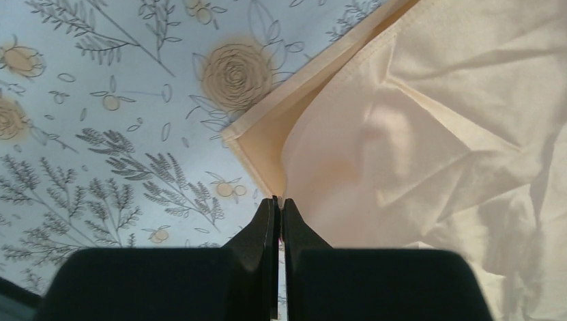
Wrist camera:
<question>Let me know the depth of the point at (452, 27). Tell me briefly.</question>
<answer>Close to 15.5cm.</answer>
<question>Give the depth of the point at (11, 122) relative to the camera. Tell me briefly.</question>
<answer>It's 17.2cm away.</answer>
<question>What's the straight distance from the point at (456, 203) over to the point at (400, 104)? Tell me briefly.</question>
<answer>Close to 7.9cm.</answer>
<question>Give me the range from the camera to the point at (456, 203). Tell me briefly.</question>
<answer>Somewhere near 18.9cm.</answer>
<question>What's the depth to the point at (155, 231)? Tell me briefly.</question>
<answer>21.4cm or so.</answer>
